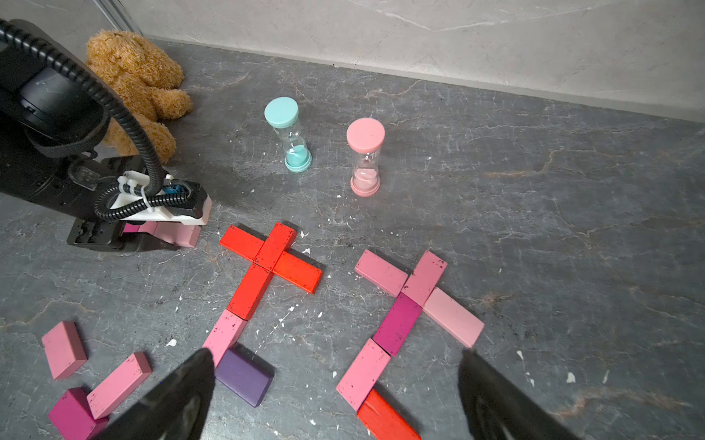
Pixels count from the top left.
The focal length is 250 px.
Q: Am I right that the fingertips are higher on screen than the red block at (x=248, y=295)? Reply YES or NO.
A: NO
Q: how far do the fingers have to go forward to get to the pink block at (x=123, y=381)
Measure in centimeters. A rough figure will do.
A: 11 cm
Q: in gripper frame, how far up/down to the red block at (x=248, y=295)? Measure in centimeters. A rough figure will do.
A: down by 13 cm
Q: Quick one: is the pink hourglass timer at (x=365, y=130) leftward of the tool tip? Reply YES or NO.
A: NO
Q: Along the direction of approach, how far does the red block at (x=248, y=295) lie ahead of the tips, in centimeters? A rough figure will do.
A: 17 cm
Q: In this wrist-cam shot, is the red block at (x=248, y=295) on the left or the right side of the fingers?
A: left
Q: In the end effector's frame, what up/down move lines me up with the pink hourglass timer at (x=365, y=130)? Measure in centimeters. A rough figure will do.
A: up by 5 cm
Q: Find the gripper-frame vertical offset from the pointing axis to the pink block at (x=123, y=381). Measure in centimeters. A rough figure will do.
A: down by 19 cm
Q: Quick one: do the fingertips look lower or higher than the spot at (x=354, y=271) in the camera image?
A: lower
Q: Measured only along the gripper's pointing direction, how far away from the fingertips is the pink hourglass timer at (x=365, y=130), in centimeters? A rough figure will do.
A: 24 cm
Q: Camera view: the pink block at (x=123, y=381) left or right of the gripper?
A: left
